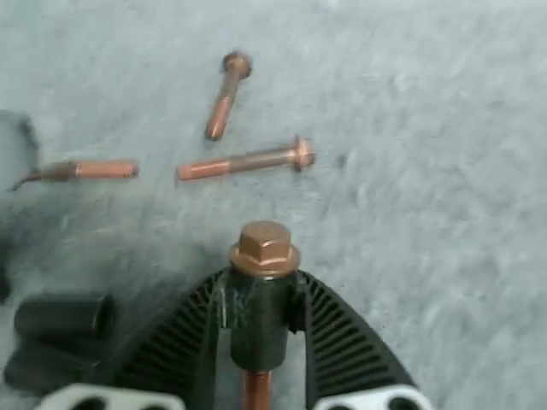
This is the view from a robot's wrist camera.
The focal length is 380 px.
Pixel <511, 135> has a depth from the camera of 9 in.
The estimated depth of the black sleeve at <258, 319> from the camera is 5 in.
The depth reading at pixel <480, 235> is 7 in.
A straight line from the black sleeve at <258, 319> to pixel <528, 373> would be 4 in long.
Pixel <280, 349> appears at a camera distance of 5 in.
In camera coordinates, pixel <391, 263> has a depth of 7 in.
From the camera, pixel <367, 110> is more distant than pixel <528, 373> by 4 in.
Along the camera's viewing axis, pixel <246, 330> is 5 in out.
